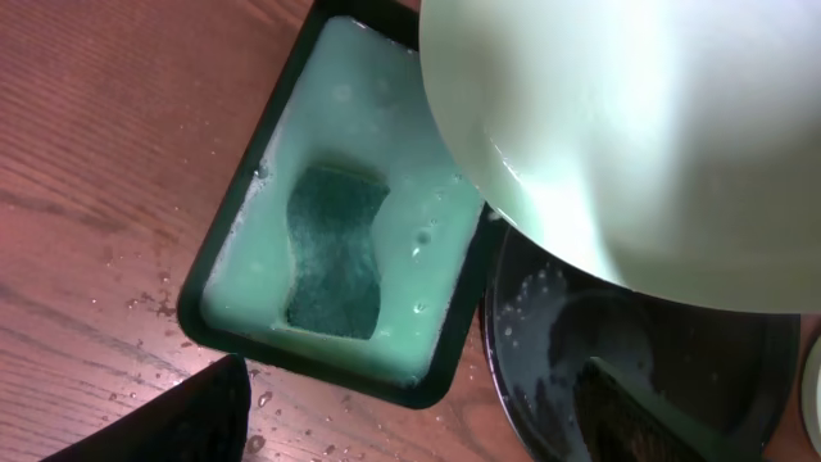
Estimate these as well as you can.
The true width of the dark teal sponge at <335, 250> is 0.06 m.
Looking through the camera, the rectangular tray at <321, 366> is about 0.30 m away.
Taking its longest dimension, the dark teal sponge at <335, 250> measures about 0.12 m.
